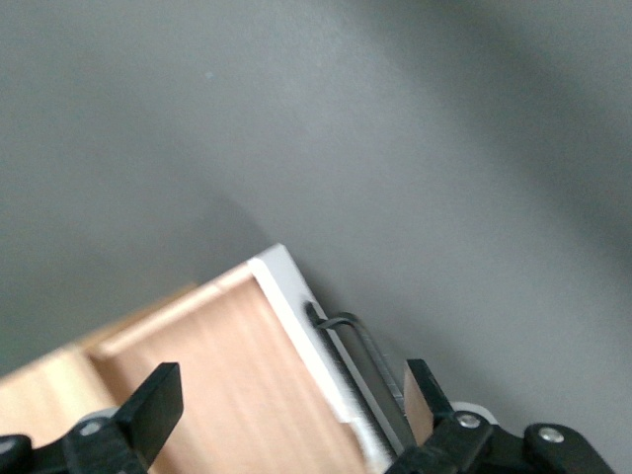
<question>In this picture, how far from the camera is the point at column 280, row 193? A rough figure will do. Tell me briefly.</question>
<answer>About 0.46m from the camera.</answer>
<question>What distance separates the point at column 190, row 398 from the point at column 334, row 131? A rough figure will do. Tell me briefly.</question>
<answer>~0.32m</answer>
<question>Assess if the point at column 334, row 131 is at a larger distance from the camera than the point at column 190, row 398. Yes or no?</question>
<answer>Yes.</answer>
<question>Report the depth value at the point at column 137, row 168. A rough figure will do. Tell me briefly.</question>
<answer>It's 0.49m away.</answer>
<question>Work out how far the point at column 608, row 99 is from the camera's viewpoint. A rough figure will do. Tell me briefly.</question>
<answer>The camera is 0.39m from the point at column 608, row 99.</answer>
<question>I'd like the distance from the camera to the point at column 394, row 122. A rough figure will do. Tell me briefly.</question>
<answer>Looks like 0.43m.</answer>
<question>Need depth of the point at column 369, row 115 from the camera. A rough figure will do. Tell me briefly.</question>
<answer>About 0.43m from the camera.</answer>
